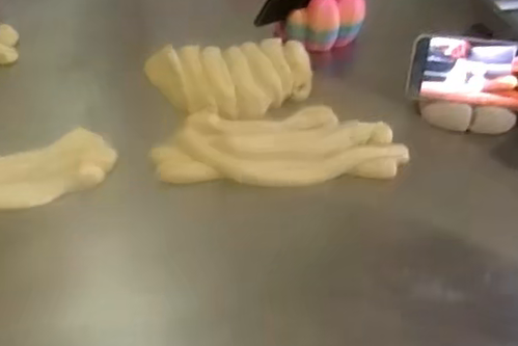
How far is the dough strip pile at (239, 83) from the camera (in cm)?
76.3
